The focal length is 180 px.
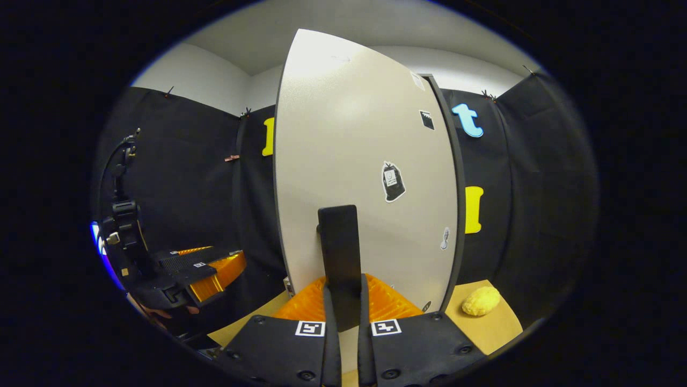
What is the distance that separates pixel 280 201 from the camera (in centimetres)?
11.5

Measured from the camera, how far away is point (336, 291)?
0.360ft

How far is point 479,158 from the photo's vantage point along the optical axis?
26.96 inches

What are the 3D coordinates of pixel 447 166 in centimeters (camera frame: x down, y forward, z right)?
(-6.3, 26.7, 18.6)

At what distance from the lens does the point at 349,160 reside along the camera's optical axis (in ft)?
0.492

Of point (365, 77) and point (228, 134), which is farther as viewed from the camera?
point (228, 134)

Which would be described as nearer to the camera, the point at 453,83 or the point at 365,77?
the point at 365,77

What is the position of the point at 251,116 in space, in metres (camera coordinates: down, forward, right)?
(-0.585, 0.865, -0.588)

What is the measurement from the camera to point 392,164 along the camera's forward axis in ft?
0.601

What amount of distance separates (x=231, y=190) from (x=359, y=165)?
3.309ft

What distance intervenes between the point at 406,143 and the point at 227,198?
3.426ft

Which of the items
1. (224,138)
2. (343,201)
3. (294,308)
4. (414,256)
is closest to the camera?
(294,308)

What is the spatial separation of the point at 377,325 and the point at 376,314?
15mm

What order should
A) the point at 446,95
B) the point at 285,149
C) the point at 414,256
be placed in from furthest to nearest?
the point at 446,95, the point at 414,256, the point at 285,149

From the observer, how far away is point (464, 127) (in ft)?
2.259

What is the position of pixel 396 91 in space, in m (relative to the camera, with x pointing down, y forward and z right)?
(-0.177, 0.200, 0.077)

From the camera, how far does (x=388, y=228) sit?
177 millimetres

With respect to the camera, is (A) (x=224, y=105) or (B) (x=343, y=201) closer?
(B) (x=343, y=201)

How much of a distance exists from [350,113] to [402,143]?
8.1 cm

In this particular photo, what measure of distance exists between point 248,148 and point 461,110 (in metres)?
1.262

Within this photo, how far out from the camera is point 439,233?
9.80 inches

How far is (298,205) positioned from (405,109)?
0.210 meters

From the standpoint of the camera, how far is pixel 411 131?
209 millimetres
